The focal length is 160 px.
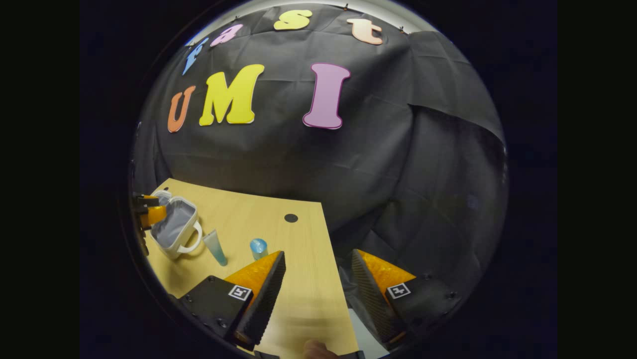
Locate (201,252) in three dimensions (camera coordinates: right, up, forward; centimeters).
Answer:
(-39.1, -22.1, 41.5)

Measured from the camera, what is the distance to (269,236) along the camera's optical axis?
58.7 centimetres

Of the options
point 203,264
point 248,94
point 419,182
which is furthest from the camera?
point 419,182

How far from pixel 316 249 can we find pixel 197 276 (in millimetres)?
439

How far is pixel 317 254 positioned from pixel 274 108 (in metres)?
0.689

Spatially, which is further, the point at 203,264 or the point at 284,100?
the point at 284,100

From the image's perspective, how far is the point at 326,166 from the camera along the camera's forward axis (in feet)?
2.565

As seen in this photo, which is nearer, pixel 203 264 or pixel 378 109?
pixel 203 264

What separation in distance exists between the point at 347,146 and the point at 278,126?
334 millimetres

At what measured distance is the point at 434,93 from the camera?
1.612 ft

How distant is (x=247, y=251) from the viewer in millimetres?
493

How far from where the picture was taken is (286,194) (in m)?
0.839

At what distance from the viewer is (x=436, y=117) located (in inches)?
22.05

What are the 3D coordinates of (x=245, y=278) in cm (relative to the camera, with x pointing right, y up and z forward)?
(-5.0, -6.6, 9.1)

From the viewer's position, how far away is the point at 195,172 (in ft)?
2.242

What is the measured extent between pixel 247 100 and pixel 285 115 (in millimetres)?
200

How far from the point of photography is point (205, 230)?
511 mm

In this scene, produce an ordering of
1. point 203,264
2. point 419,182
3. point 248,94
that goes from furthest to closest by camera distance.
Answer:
point 419,182
point 248,94
point 203,264

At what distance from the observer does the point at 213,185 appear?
74.8 cm

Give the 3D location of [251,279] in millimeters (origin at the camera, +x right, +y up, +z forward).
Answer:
(-46, -66, 92)

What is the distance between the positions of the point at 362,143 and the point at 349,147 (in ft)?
0.233

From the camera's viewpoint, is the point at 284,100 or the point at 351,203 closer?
the point at 284,100

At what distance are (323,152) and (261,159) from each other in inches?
11.47
